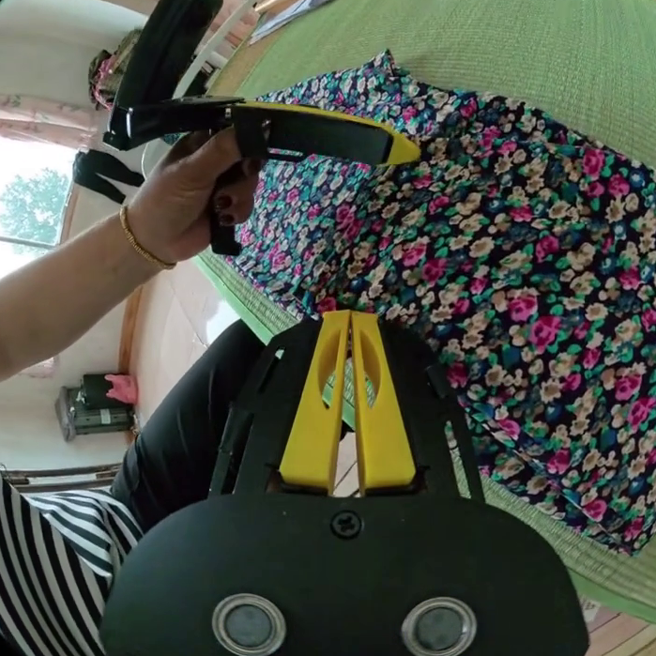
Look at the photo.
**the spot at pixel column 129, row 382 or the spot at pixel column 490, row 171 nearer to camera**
spot at pixel column 490, row 171

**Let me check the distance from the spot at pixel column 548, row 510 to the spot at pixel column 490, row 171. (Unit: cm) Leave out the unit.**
22.6

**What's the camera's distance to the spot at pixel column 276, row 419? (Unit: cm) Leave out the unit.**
7.3

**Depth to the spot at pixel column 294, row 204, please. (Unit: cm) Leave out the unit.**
26.7

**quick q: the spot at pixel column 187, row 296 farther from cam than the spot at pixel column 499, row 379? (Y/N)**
Y

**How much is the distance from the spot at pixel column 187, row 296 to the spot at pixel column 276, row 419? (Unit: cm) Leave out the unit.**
197.5

